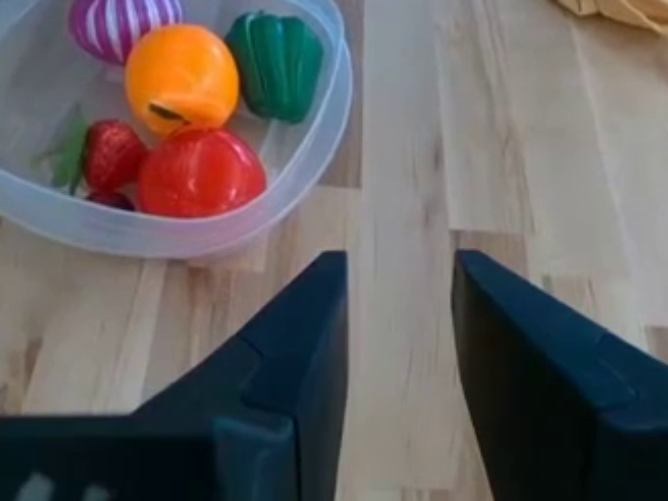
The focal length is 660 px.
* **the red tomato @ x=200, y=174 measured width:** 2.0 in
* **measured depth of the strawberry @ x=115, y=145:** 11.5 in
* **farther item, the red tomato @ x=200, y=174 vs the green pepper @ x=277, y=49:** the green pepper
